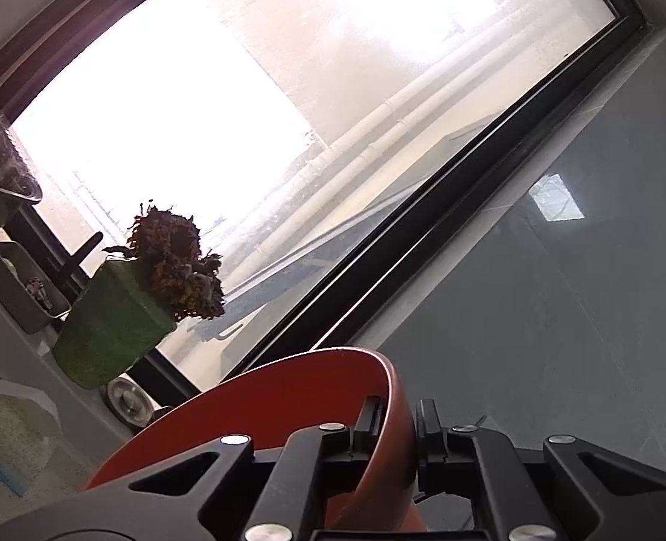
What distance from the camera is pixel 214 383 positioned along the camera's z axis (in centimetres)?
72.6

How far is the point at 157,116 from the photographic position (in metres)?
0.663

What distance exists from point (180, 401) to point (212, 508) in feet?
2.143

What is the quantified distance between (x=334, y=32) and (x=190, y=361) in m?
0.606

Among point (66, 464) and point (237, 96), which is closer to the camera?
point (66, 464)

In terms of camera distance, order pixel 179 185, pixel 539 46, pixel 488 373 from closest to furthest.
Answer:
pixel 488 373, pixel 179 185, pixel 539 46

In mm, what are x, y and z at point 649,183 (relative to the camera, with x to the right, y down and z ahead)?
(583, -174, 684)

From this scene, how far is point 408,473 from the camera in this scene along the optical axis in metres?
0.103

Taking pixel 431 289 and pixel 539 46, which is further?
pixel 539 46

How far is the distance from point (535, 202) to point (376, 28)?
42.3 centimetres

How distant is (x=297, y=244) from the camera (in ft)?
2.420

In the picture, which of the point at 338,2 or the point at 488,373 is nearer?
the point at 488,373

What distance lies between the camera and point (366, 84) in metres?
0.739

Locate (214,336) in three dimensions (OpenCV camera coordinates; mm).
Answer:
(-197, 105, 723)

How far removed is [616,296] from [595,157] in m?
0.242

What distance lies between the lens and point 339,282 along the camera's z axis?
0.706 meters

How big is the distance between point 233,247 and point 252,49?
13.07 inches

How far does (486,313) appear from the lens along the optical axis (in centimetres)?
59.4

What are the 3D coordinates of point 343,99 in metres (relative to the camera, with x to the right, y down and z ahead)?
(0.012, -0.290, 0.732)

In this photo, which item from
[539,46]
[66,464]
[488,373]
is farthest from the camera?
[539,46]

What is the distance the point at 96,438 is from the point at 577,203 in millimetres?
762

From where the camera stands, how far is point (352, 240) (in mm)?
754

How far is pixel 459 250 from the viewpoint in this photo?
2.014 ft
